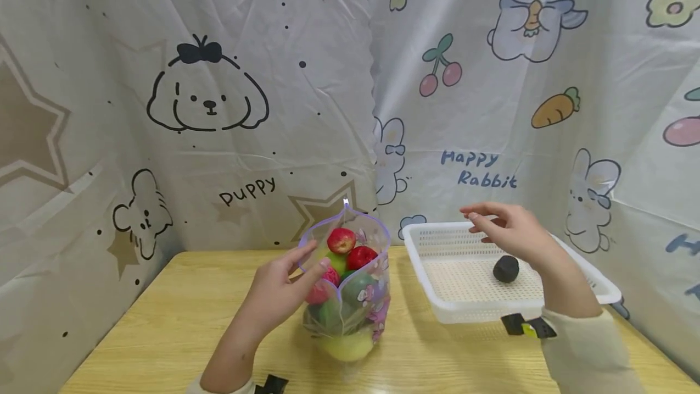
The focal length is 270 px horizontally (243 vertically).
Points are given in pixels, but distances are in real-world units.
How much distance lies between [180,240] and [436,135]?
2.422 feet

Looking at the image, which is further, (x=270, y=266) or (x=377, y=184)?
(x=377, y=184)

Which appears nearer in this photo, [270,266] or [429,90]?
[270,266]

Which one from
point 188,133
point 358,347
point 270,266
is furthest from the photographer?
point 188,133

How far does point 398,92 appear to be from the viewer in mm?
586

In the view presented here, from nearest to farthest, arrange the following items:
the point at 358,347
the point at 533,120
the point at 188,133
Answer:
the point at 358,347, the point at 188,133, the point at 533,120

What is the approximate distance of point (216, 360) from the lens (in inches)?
10.74

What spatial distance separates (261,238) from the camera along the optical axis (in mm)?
727

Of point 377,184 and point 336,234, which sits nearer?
point 336,234

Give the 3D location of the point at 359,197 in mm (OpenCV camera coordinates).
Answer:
(25, 1, 678)

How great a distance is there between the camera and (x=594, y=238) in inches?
22.75

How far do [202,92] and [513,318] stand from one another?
27.10 inches

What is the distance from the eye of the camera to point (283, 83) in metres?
0.558

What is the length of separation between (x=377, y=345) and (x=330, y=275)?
17.9cm

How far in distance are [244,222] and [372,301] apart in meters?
0.437

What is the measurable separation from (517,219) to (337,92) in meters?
0.428

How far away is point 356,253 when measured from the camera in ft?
1.562

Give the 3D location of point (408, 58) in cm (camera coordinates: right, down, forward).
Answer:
(12.0, -31.4, 55.9)

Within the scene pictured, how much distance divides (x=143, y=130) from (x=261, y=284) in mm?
504

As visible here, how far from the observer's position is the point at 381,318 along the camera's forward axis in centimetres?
44.1

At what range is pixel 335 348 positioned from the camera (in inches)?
17.47

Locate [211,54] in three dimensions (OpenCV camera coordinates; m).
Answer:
(-0.262, -0.300, 0.525)

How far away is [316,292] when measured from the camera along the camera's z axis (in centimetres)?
43.2
